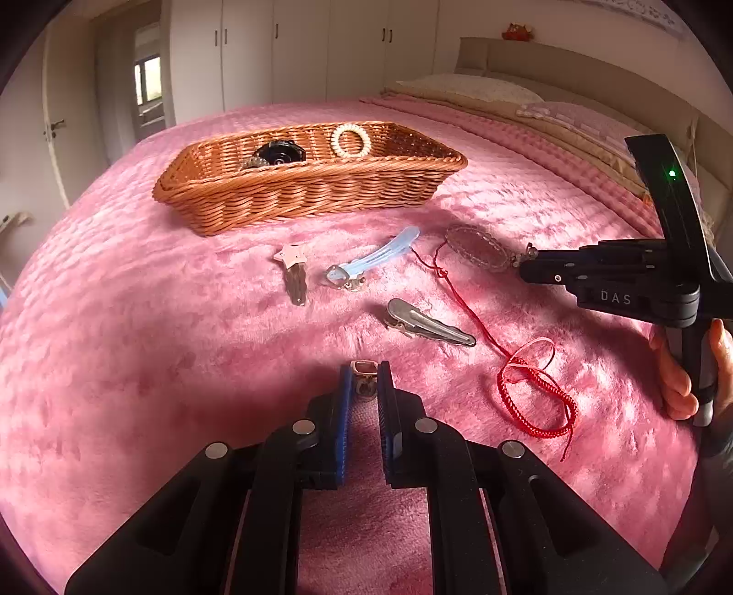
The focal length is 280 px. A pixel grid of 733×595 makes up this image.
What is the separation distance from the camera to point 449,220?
0.261 metres

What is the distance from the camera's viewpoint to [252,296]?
16.9 cm

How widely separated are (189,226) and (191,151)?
115mm

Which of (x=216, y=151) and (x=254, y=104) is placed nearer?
(x=216, y=151)

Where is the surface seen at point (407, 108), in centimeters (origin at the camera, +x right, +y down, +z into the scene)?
(17.3, -80.3, 95.6)

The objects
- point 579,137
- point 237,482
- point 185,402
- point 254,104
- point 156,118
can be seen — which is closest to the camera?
point 237,482

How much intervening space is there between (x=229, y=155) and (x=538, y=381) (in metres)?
0.390

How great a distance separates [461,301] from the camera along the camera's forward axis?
0.177m

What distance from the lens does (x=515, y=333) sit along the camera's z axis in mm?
161

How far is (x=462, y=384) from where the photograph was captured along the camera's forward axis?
134 mm

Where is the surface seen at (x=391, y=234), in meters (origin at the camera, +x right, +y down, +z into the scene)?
(0.021, -0.057, 0.231)

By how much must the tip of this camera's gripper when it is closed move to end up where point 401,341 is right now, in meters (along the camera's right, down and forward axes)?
(0.019, -0.014, 0.021)

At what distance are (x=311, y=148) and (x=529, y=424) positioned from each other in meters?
0.369

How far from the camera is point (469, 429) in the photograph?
0.115 metres

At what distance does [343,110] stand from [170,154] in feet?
2.046

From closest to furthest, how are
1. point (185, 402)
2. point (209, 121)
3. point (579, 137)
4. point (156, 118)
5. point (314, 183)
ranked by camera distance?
point (185, 402), point (314, 183), point (579, 137), point (209, 121), point (156, 118)

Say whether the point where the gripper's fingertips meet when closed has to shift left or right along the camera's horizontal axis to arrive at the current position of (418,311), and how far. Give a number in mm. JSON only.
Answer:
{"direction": "right", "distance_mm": 30}

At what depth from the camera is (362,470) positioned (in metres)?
0.101

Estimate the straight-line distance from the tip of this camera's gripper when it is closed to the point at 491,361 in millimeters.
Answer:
72

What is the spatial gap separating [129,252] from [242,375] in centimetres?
19.8

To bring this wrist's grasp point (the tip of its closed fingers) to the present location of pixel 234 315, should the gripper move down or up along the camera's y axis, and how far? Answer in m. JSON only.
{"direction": "up", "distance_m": 0.028}

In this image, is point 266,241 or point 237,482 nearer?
point 237,482

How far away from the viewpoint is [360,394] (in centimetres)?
12.5

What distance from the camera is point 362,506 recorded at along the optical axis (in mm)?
90

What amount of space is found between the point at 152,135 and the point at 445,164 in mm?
1317

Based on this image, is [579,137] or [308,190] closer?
[308,190]

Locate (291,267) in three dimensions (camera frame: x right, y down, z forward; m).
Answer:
(-0.051, -0.024, 0.187)
